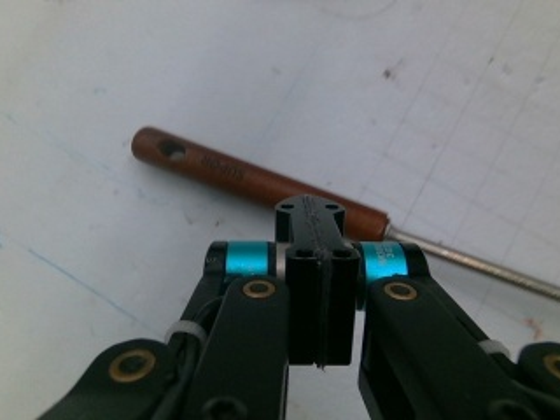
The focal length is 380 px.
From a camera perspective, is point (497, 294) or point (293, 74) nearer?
point (497, 294)

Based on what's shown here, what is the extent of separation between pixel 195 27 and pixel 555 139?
0.192m

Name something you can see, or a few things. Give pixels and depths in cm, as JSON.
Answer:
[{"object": "spatula handle", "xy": [249, 179], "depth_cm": 17.1}]

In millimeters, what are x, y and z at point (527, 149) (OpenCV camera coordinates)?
(120, -29, 186)

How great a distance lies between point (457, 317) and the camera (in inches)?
2.40

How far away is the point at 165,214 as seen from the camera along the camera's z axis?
190 millimetres

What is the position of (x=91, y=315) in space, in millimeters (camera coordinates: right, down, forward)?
(-92, 52, 183)

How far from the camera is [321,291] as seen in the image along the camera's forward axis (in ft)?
0.234

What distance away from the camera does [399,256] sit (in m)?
0.075

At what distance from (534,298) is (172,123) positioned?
0.194m

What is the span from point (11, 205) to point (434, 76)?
22.9 cm

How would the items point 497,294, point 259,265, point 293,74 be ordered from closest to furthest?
point 259,265 < point 497,294 < point 293,74

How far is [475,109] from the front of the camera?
0.623 ft

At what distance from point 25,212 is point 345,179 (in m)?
0.166

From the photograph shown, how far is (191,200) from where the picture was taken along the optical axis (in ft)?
0.623

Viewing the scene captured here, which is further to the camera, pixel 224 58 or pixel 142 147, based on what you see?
pixel 224 58

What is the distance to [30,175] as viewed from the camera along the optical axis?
0.196 m

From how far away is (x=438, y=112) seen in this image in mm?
191
